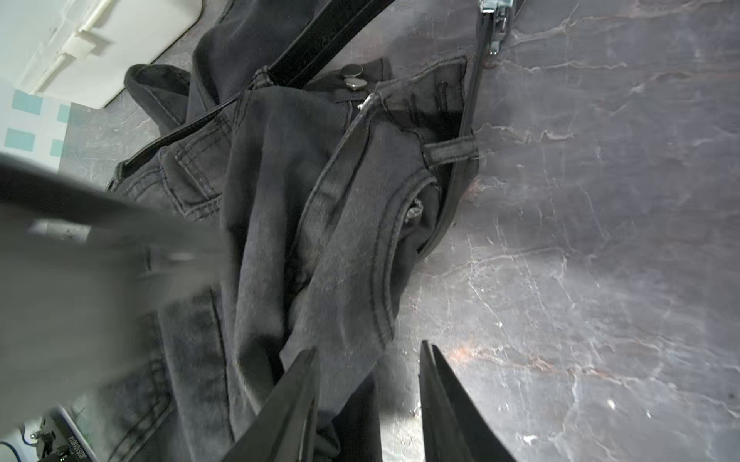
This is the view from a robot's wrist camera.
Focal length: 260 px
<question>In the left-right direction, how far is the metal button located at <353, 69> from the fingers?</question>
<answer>1.2 centimeters left</answer>
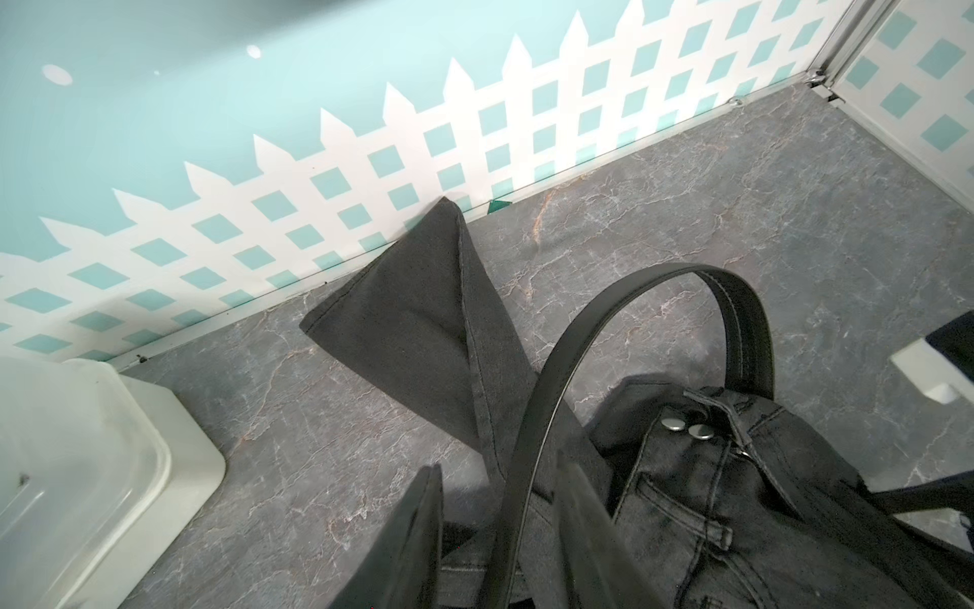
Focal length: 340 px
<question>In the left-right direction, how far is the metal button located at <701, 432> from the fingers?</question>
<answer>15.5 centimeters right</answer>
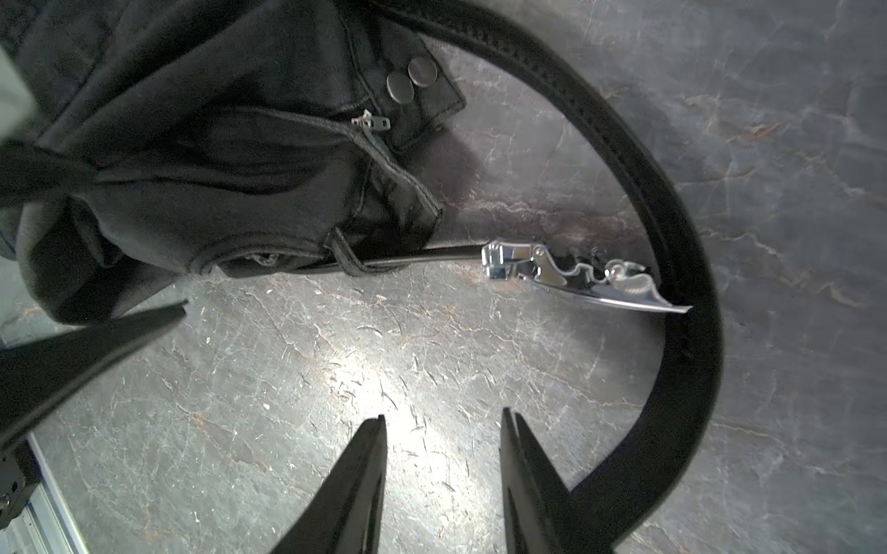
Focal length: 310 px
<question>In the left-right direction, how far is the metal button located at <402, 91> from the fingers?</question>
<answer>2.2 centimeters left</answer>
